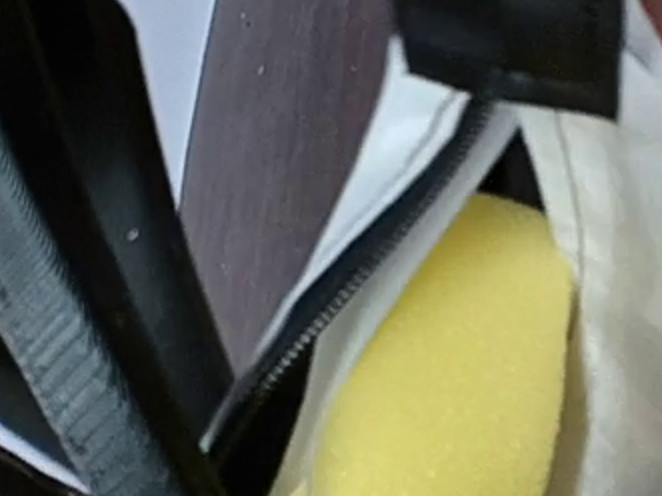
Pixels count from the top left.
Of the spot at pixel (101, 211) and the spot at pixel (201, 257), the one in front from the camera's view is the spot at pixel (101, 211).
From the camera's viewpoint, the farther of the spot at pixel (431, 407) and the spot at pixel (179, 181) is the spot at pixel (179, 181).
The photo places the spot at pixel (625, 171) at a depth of 93 mm.
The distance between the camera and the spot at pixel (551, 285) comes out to 93 mm.
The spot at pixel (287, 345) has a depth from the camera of 88 mm.
